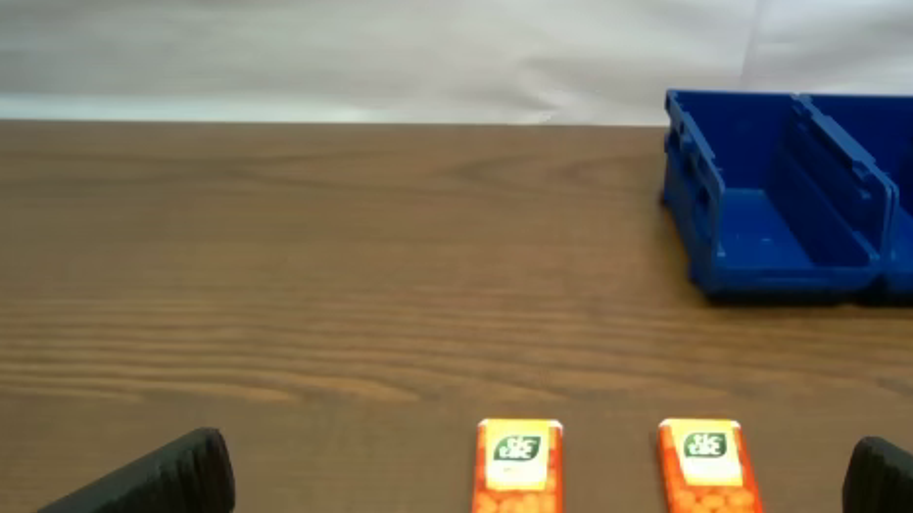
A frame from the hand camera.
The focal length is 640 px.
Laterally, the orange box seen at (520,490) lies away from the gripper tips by ten millimetres to the left.
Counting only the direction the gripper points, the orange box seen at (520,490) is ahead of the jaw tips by one hundred eighteen millimetres.
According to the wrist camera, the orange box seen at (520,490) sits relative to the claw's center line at one hundred thirty-six millimetres down.
